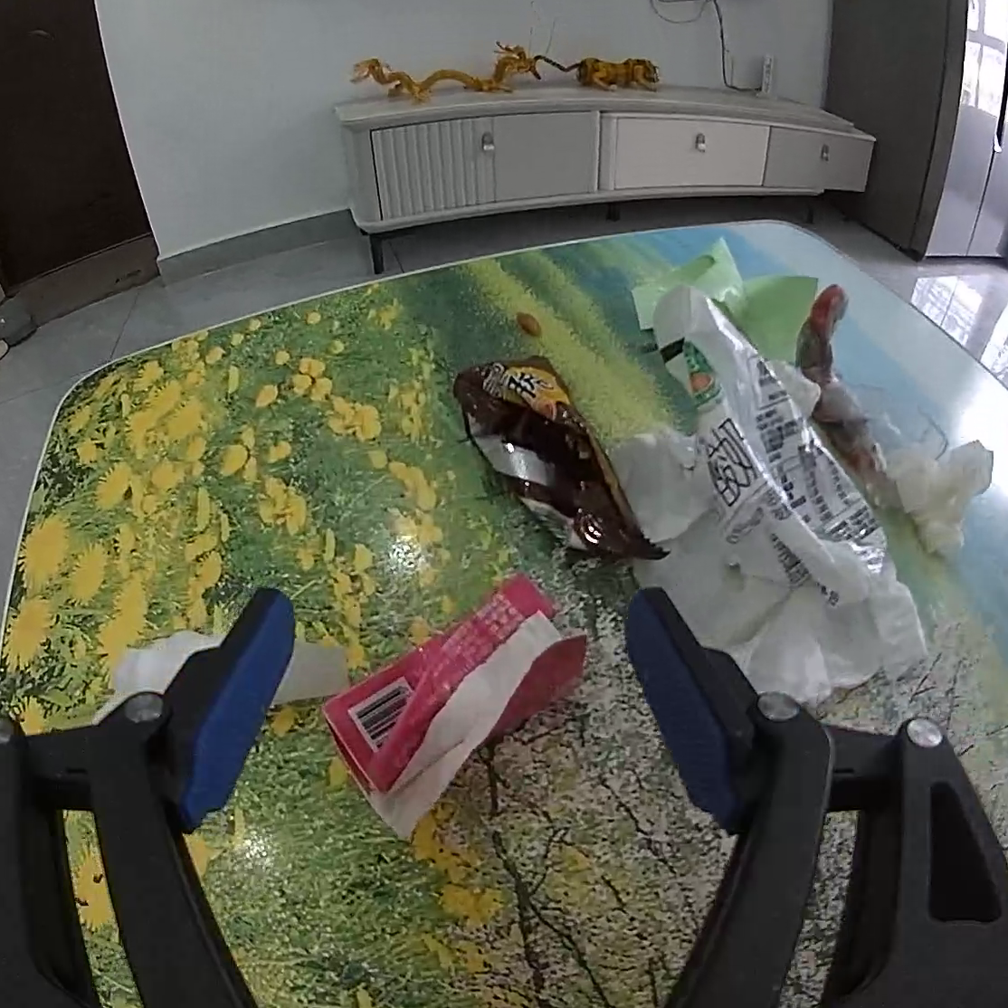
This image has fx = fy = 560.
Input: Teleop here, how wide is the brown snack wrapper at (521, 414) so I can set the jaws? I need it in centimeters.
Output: Roughly 3.5 cm.
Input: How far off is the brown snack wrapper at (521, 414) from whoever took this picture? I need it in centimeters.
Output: Roughly 21.2 cm.
